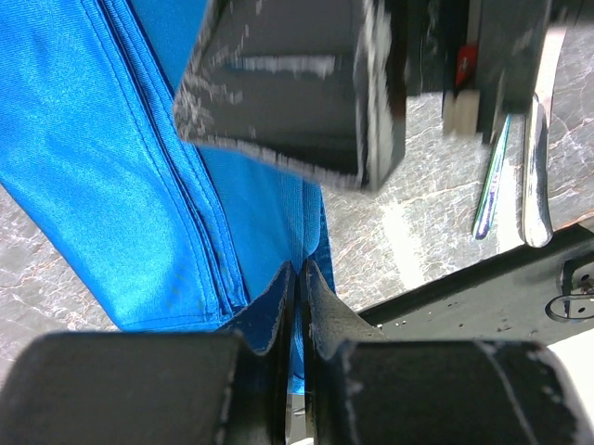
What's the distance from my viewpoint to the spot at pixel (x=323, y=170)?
around 8.0 cm
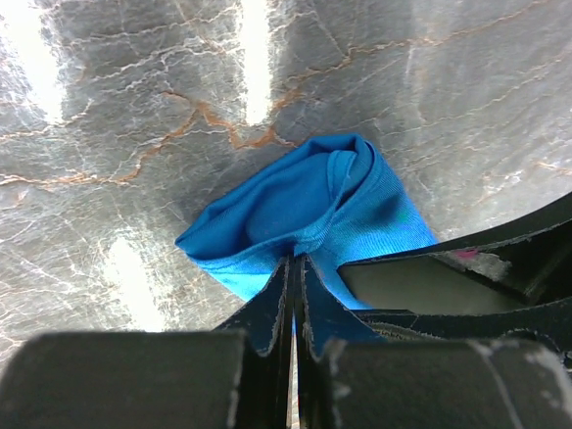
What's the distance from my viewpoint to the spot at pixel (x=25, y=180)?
around 12.2 cm
